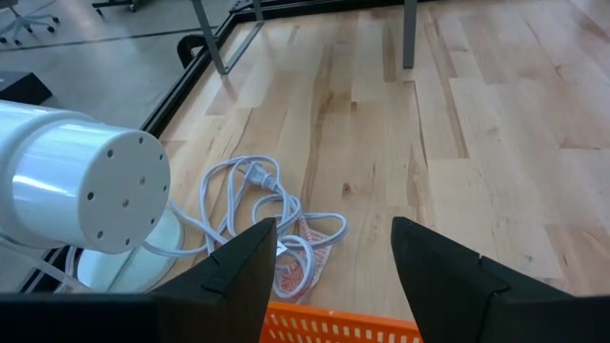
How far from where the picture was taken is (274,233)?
9.6 cm

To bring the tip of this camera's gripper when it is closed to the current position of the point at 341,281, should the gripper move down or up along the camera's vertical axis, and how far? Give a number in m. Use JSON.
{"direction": "down", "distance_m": 0.071}

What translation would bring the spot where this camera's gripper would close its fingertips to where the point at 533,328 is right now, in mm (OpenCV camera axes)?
(26, 6, -61)

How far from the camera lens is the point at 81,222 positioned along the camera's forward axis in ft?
0.614

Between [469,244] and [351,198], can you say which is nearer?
[469,244]

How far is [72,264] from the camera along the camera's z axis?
0.298 meters

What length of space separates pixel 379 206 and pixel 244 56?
1.367ft

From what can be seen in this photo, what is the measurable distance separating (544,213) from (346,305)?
0.631 ft

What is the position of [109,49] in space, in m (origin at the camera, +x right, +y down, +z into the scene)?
(-2.058, -1.303, 3.168)

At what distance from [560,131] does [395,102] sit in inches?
7.19

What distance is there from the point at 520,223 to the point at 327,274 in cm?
17.4

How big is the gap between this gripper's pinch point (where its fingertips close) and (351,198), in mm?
209

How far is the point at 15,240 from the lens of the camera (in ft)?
0.657

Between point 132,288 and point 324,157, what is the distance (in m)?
0.232

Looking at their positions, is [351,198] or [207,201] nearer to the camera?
[351,198]

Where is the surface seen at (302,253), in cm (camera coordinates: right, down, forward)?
(-0.4, 6.0, 23.2)

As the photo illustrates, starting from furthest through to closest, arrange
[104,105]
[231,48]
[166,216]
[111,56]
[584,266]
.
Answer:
1. [111,56]
2. [104,105]
3. [231,48]
4. [166,216]
5. [584,266]

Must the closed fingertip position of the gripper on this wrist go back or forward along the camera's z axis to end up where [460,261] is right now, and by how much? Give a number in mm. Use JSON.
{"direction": "back", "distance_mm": 38}

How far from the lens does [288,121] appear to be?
0.419m

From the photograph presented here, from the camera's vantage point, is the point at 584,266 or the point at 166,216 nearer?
the point at 584,266

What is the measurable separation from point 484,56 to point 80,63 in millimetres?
3725

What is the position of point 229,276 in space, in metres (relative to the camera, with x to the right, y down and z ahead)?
(-0.016, 0.021, 0.064)

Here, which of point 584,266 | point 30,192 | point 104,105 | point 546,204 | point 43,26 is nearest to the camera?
point 30,192

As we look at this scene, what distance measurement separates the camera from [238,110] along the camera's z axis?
457 millimetres

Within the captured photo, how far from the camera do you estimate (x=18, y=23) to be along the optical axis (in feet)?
12.477

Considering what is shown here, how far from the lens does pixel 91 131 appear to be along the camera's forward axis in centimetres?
20.6

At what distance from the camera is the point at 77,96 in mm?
2570
